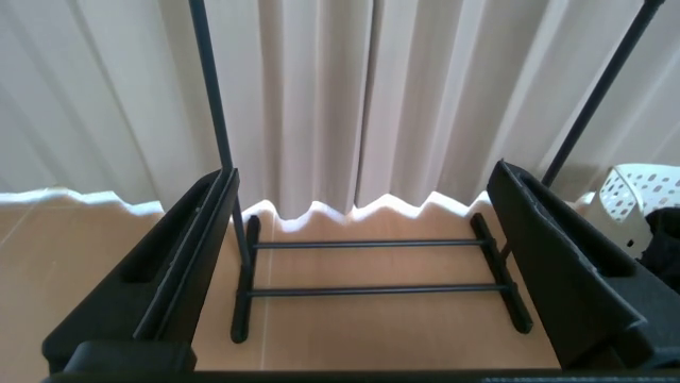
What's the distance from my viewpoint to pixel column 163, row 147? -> 102.3 cm
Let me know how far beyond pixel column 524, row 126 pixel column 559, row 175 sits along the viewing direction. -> 16.3 cm
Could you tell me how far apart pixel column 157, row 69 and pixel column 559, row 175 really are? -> 130.4 cm
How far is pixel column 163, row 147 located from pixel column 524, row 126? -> 108.3 cm
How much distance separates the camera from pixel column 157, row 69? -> 87.1 cm
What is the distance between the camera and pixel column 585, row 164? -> 118.4 cm
